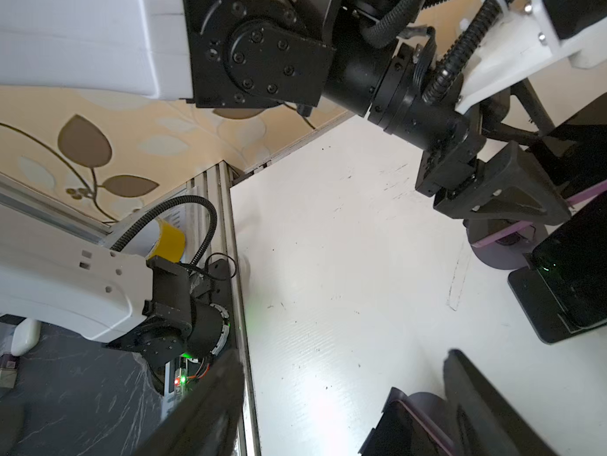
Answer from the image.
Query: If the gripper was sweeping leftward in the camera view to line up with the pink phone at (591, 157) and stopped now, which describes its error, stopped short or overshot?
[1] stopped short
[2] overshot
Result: [2]
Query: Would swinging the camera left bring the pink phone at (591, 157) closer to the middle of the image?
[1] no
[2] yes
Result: [1]
